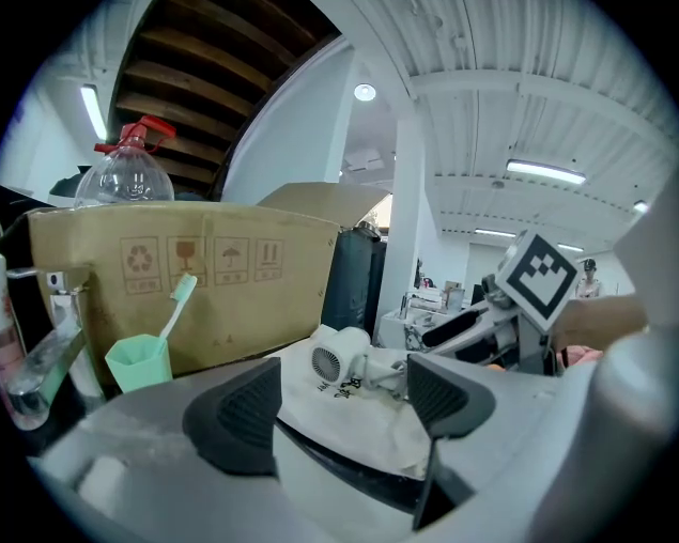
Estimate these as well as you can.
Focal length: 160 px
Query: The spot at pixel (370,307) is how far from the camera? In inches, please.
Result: Looks like 54.4 in.
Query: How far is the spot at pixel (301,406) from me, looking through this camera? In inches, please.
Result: Approximately 6.5 in.
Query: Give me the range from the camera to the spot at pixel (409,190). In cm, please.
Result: Looks like 121.2 cm.
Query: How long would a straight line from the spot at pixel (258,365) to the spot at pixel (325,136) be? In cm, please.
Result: Roughly 91.9 cm in a straight line.
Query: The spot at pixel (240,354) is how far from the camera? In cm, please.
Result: Looks like 24.9 cm.
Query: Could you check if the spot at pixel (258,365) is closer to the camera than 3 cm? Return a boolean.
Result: false
